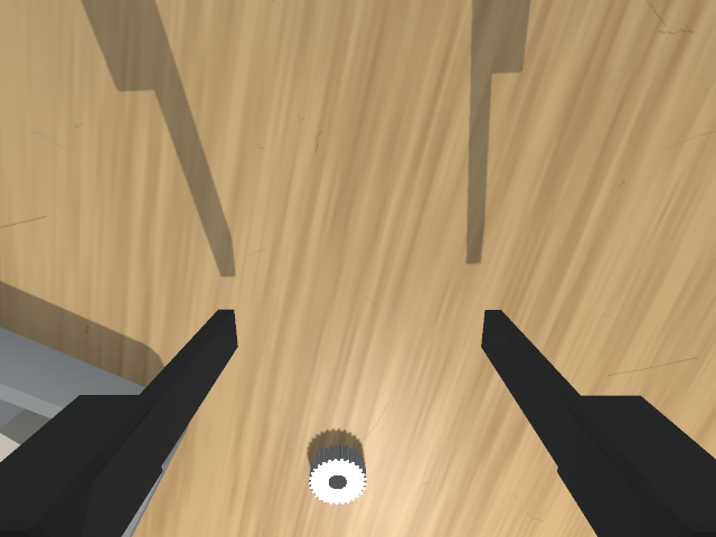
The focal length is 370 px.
The gear at (337, 464) lies roughly 8.1 cm from the fingertips.
Seen from the wrist camera, point (310, 437) is offset from the fingertips by 2.5 cm to the left.
The left-right offset of point (113, 74) with respect to the end effector is 9.1 cm to the left.
With respect to the fingers, point (585, 281) is located on the right.
The range from the camera to point (113, 74) is 13.8 cm.
The estimated depth of point (585, 281) from the camera is 16.8 cm.
